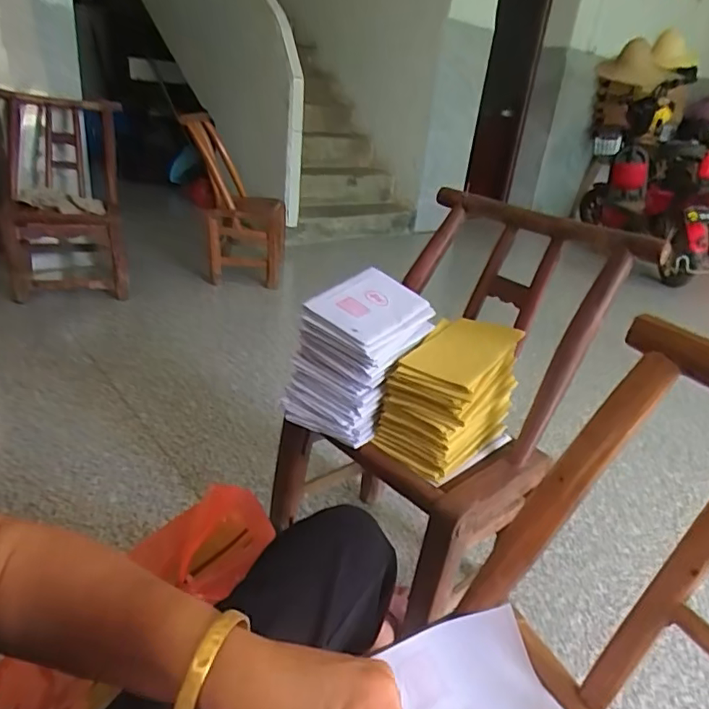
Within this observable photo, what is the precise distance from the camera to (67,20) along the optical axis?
1987 mm

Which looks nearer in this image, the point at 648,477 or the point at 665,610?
the point at 665,610

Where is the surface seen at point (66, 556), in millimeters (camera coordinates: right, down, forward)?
(-170, 120, 325)

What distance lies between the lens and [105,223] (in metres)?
1.919

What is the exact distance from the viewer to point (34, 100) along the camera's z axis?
1.878 m

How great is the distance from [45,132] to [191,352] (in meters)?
1.046

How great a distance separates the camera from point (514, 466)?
0.845m

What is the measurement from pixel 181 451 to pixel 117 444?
0.497 ft

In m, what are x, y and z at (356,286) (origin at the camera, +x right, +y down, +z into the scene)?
(0.003, -0.111, 0.893)

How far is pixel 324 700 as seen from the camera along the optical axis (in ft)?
0.752

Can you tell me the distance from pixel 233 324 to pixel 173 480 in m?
0.814

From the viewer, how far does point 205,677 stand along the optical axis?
238mm

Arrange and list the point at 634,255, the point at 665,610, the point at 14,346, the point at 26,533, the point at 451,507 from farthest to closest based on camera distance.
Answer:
the point at 14,346, the point at 634,255, the point at 451,507, the point at 665,610, the point at 26,533

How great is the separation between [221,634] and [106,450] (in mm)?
1140

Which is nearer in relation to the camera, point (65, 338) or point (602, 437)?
point (602, 437)

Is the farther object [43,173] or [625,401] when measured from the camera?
[43,173]

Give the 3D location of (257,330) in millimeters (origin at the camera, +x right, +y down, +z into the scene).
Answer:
(-337, -84, 1902)

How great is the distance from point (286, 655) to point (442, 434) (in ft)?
1.876

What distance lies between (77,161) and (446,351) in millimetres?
1770

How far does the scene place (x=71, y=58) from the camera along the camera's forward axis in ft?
6.729

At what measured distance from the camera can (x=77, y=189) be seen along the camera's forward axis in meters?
2.044

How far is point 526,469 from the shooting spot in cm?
84.4

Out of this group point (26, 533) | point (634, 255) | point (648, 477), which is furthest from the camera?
point (648, 477)
